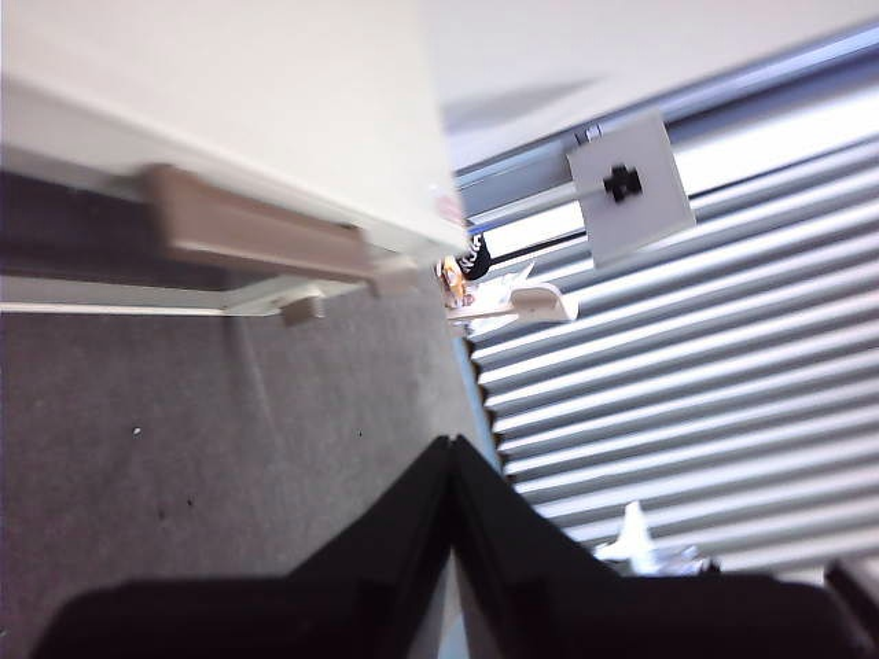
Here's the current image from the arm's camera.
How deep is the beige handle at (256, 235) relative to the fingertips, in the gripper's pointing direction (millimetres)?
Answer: The beige handle at (256, 235) is 115 mm ahead.
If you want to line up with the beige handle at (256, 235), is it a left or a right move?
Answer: left
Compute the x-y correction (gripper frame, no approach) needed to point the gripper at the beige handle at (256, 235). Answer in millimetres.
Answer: Shift 70 mm left and 25 mm up.
